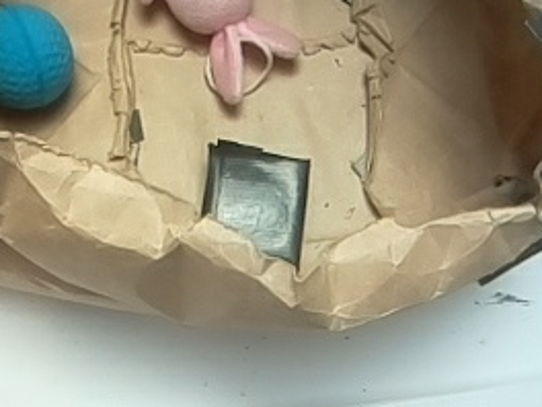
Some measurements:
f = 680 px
Operator: what is distance between the point at column 85, row 284 and the point at column 11, row 299
A: 51mm
B: 13mm
C: 26mm
D: 100mm
Robot: D
Operator: what is distance between the point at column 403, row 399 and the point at column 526, row 216
A: 60mm
B: 123mm
C: 249mm
Robot: B
Operator: what is distance between the point at column 538, row 366 and the point at column 540, row 303
A: 27mm
B: 39mm
Robot: A
Operator: Where along the depth axis is the point at column 255, row 395, counting from the camera?
A: 178mm
B: 274mm
Robot: B
